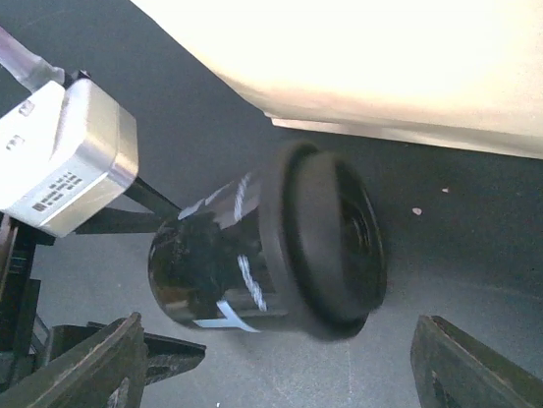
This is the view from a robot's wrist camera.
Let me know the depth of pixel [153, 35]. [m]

0.311 metres

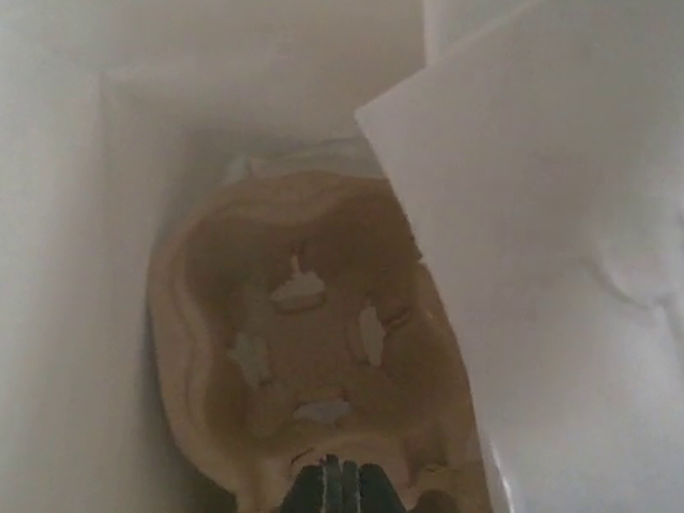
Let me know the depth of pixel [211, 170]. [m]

0.272 metres

